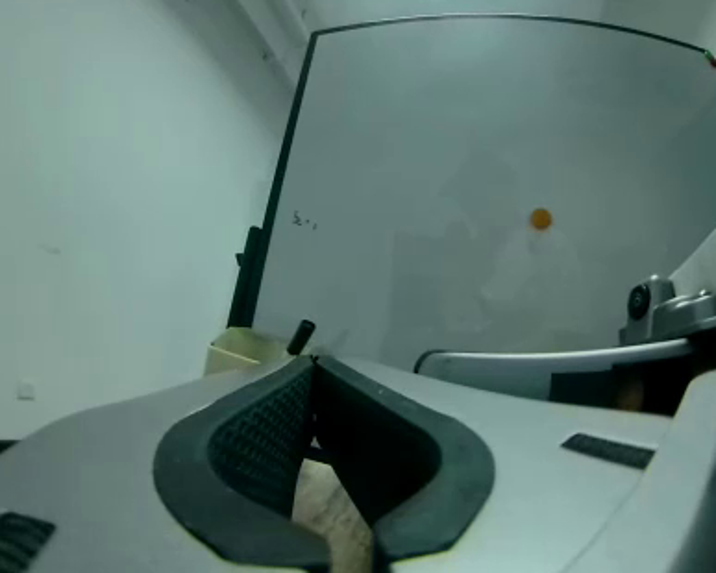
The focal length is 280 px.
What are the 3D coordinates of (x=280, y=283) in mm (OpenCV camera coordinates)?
(-125, -2, 443)

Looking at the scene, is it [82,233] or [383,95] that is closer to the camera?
[383,95]

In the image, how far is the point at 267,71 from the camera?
6.897ft

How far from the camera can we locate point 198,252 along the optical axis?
172.0 centimetres

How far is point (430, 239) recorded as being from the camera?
420 millimetres

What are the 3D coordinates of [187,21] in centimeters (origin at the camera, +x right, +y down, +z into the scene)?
(-115.1, -183.0, 115.5)

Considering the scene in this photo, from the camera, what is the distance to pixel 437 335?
397 mm

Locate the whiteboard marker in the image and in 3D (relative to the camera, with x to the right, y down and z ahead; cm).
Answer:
(304, 337), at (-5.7, 5.7, 30.5)

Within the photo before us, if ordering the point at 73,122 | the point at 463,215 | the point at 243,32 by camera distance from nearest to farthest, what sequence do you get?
the point at 463,215 < the point at 73,122 < the point at 243,32

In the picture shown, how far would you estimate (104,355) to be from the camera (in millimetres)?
1168

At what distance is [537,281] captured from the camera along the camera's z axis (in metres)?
0.387

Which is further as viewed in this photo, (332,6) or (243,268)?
(332,6)

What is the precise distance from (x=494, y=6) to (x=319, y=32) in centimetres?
250.0

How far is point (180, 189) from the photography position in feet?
4.903

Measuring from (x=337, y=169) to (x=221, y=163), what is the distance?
5.895 feet

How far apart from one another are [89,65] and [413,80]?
164.2cm

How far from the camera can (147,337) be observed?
1.411 meters

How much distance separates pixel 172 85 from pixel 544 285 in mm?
2109
